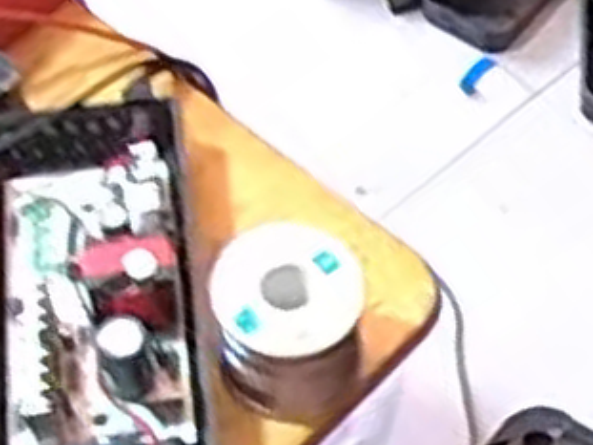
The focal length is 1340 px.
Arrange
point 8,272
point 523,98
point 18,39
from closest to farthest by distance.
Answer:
point 8,272 < point 18,39 < point 523,98

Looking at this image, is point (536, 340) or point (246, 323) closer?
point (246, 323)

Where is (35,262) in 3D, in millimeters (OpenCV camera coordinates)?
(-101, 16, 515)

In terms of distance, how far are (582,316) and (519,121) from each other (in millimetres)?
220

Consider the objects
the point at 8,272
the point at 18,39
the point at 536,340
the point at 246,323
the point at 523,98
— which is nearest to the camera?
the point at 246,323

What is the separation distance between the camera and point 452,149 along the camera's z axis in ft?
4.039

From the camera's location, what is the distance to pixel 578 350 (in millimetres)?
1097

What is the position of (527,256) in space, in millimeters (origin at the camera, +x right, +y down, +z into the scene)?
(196, 29, 1156)

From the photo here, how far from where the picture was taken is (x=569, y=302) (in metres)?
1.121

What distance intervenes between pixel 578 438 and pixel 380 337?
1.738 feet

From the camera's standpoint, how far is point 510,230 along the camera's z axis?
3.864 feet

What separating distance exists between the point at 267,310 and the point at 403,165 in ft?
2.533

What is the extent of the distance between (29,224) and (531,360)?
25.47 inches

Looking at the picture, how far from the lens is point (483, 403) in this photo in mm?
1076

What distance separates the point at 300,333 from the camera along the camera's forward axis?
1.509 ft

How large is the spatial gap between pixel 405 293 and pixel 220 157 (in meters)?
0.101

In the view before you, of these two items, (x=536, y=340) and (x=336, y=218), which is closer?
(x=336, y=218)

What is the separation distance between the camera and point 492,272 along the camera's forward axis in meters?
1.148

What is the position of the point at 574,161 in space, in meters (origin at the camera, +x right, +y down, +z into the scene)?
(0.248, -0.055, 1.212)

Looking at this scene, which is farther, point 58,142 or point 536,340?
point 536,340

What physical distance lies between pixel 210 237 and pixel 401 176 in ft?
2.273

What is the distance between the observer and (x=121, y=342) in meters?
0.467

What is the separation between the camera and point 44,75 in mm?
585
